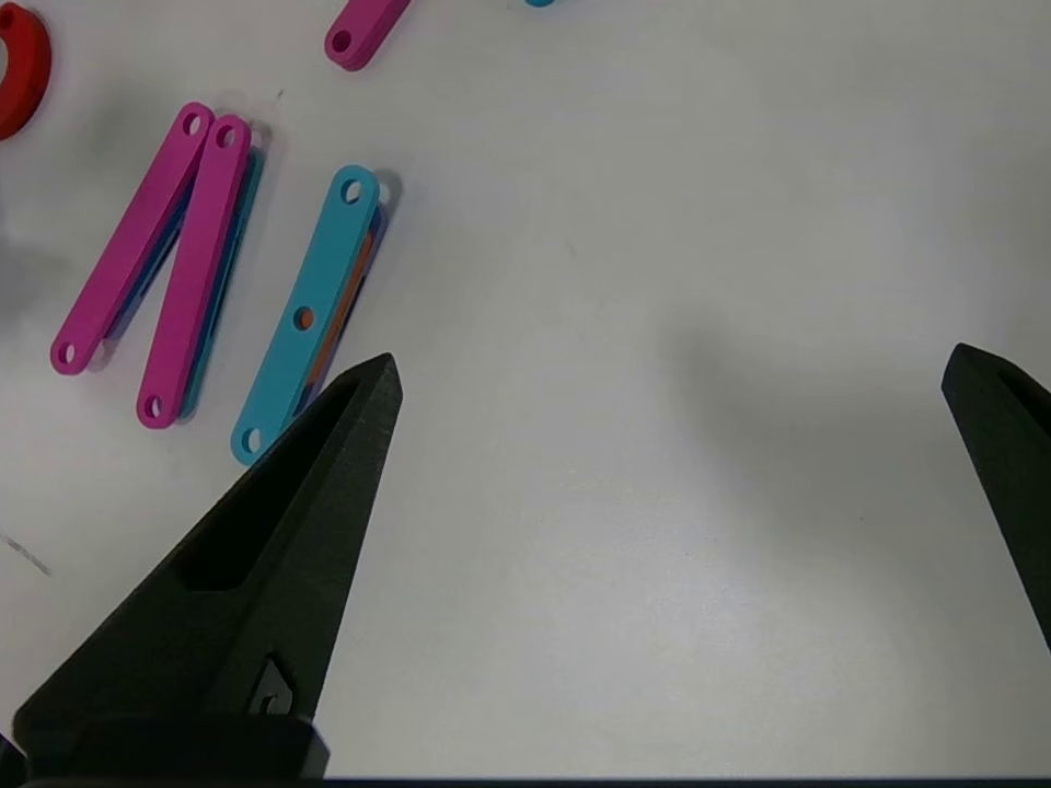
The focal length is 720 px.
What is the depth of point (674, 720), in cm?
21.7
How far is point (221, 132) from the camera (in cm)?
28.6
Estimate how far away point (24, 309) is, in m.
0.329
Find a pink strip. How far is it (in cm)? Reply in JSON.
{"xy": [133, 242], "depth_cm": 29.5}
